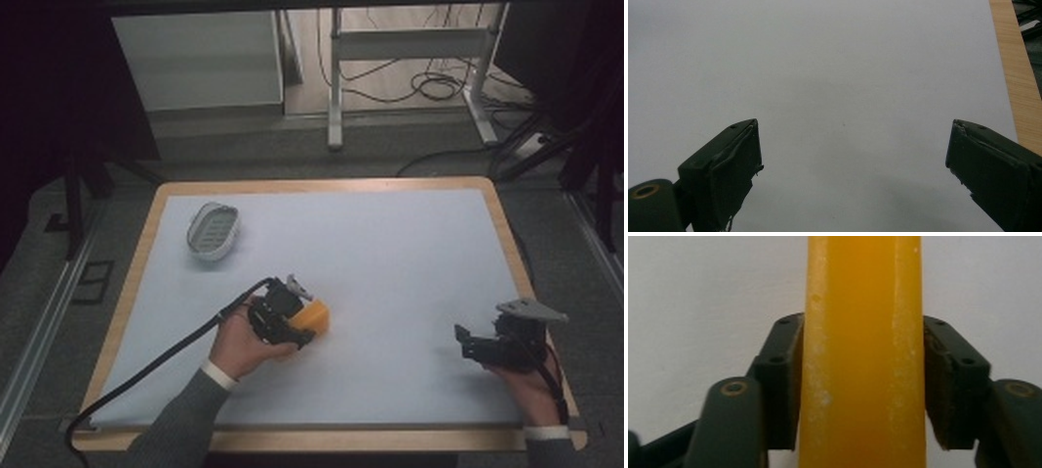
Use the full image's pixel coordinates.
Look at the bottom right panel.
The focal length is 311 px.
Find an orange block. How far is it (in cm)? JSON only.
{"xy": [864, 347], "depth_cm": 8.3}
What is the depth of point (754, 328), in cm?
14.4
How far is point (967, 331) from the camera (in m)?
0.147
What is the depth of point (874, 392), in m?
0.080
